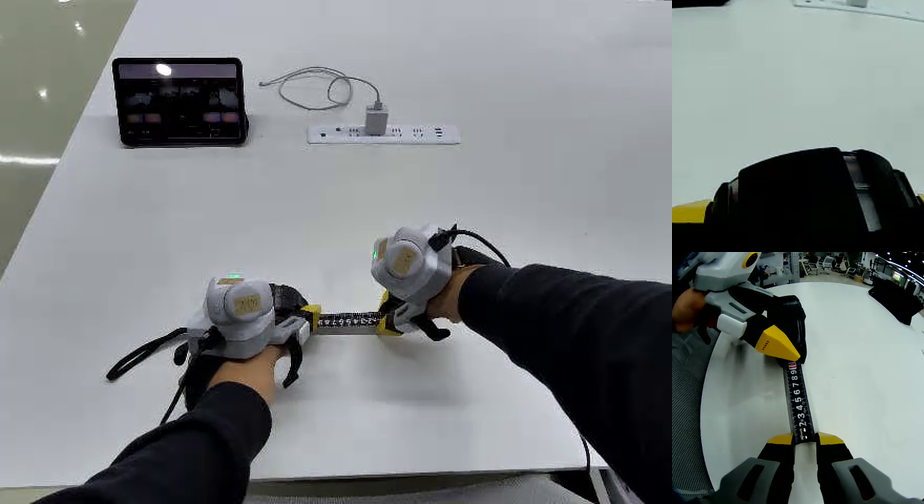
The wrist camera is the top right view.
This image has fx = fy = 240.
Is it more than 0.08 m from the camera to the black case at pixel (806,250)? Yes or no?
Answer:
No.
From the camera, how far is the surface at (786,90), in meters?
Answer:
About 0.228 m.
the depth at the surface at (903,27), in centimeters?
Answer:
About 38.5 cm.
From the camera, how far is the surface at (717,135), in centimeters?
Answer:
About 18.4 cm.
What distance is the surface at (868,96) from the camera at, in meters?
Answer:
About 0.236 m.
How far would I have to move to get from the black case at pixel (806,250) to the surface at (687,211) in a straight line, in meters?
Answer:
About 0.053 m.
